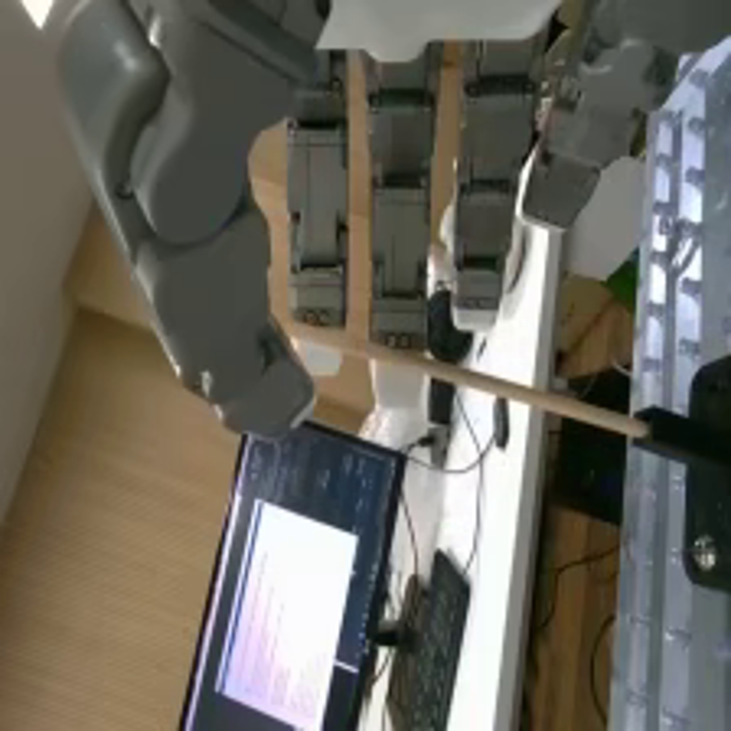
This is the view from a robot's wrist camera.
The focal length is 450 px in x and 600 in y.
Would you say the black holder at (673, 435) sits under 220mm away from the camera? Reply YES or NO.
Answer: YES.
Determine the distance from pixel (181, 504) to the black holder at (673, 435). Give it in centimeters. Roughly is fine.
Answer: 266cm.
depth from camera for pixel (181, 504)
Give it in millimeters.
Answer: 2487mm.
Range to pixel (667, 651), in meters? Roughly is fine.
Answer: 0.20m.
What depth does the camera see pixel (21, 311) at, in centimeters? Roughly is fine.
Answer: 213cm.
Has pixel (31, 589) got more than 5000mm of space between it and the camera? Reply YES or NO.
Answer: NO.
